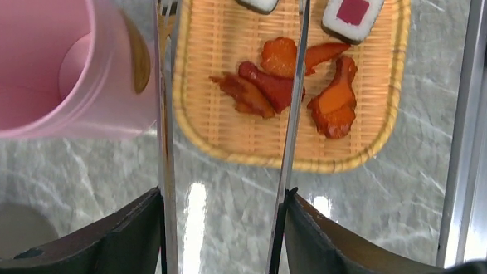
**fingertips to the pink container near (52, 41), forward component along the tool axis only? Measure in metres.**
Looks like 0.161m.

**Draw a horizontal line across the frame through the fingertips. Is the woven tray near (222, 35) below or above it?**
The woven tray near (222, 35) appears above the fingertips in the frame.

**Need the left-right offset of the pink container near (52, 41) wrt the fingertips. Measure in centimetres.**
Around 14.9cm left.

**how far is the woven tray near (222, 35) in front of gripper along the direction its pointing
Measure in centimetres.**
Close to 19.1cm.

